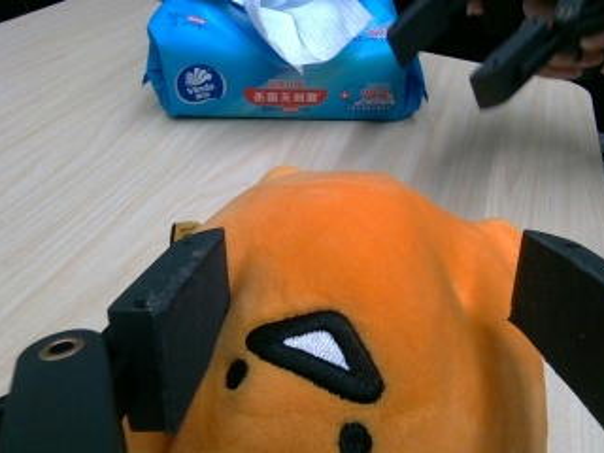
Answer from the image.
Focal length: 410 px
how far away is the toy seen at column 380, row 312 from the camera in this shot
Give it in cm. 9 centimeters.
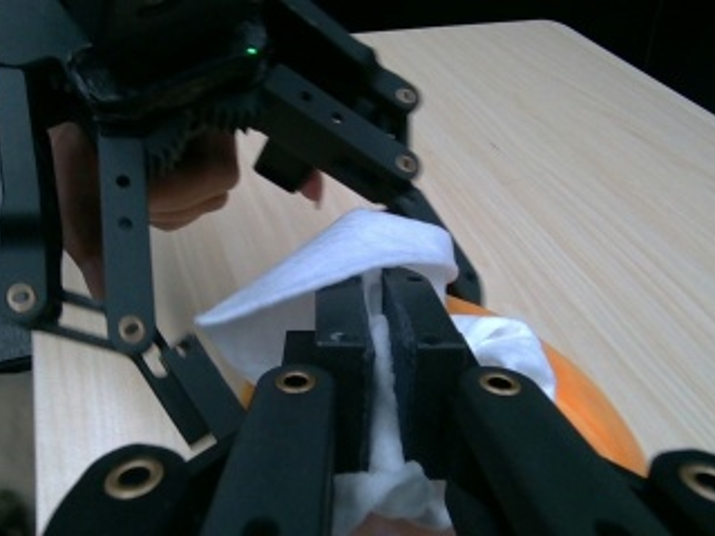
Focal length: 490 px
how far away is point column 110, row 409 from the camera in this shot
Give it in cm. 21 centimeters.
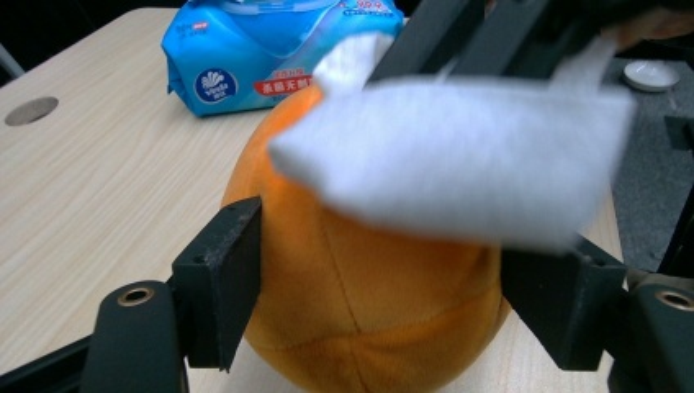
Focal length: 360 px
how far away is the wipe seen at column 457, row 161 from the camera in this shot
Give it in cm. 5 centimeters.
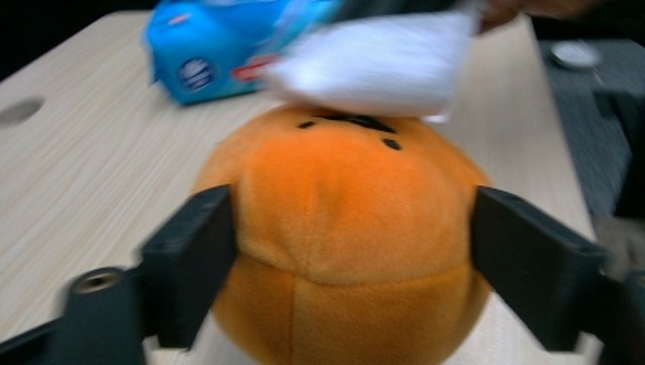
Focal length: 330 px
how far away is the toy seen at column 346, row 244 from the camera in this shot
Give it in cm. 7 centimeters.
